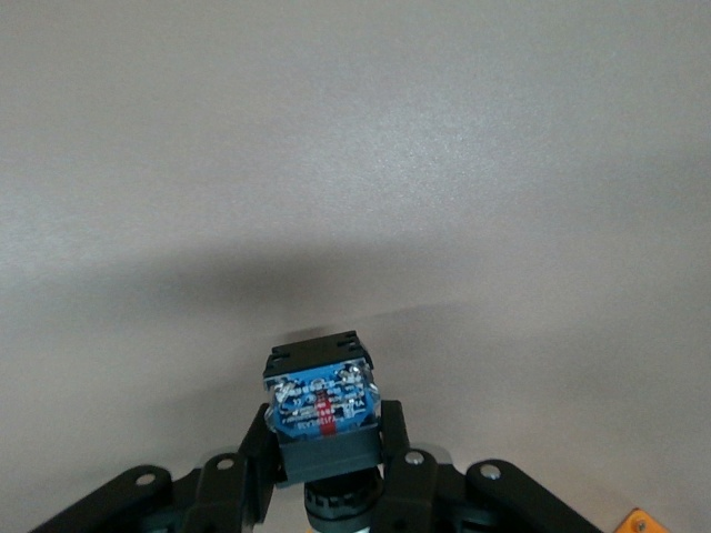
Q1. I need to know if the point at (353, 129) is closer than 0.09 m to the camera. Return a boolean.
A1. False

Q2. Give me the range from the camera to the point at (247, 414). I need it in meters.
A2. 0.202 m.

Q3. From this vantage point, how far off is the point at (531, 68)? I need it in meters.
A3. 0.188 m.

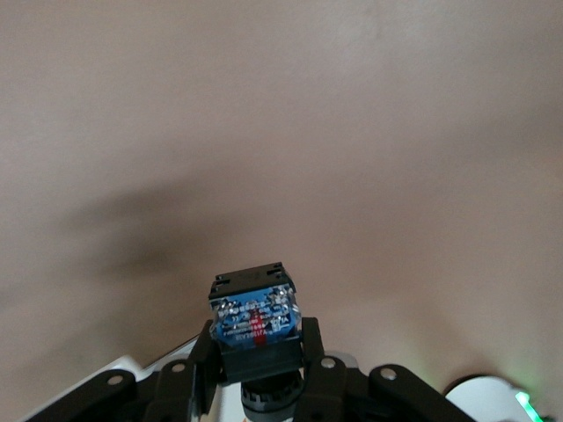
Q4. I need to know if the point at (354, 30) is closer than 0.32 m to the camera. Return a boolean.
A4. False

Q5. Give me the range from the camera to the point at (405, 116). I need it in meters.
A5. 0.473 m.

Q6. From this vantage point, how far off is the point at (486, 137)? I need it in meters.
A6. 0.489 m.

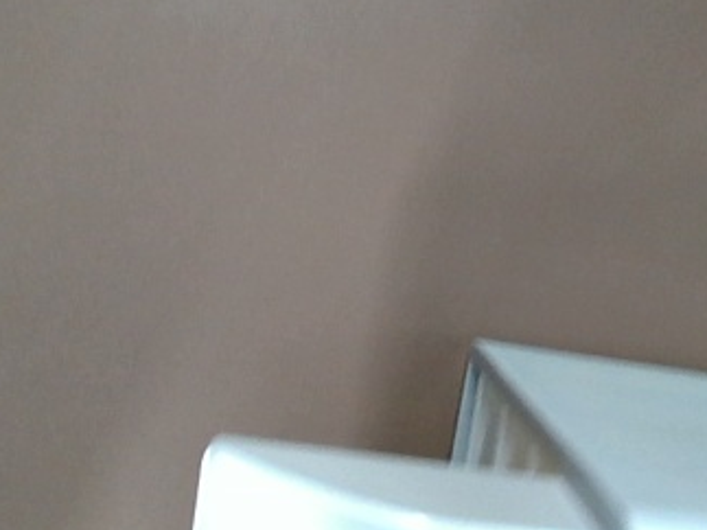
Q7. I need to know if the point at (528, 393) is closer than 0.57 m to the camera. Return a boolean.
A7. True

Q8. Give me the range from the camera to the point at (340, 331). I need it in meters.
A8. 0.529 m.

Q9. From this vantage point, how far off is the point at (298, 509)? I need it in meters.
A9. 0.321 m.

